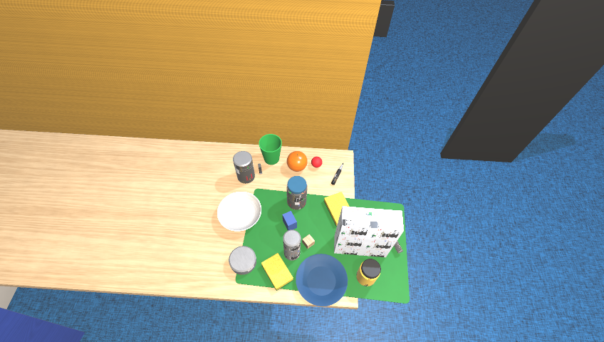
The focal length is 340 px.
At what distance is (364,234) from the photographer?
97.7 cm

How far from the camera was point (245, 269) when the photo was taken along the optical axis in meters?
1.05

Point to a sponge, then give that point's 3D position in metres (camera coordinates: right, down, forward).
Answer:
(335,205), at (0.118, 0.121, 1.191)

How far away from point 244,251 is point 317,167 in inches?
16.35

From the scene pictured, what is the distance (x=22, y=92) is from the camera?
4.722ft

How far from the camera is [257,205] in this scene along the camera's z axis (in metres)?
1.19

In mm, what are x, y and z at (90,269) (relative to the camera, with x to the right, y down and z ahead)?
(-669, 313, 1078)

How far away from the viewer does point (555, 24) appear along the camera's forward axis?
5.149 ft

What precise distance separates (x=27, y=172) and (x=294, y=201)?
3.322 ft

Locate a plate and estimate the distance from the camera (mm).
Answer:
(321, 280), 1069 mm

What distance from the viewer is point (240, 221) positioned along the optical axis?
3.844 feet

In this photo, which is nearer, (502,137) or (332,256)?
(332,256)

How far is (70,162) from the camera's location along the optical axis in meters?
1.30

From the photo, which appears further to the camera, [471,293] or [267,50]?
[471,293]

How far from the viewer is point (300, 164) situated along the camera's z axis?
1244 mm

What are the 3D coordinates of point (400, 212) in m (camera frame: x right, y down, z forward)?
(0.279, 0.118, 0.963)

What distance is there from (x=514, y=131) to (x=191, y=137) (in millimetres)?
1984

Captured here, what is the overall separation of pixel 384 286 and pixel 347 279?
12.4 cm

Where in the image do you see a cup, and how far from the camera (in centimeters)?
(271, 145), 131.0 centimeters

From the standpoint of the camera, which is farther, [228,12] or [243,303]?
[243,303]

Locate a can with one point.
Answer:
[242, 260]
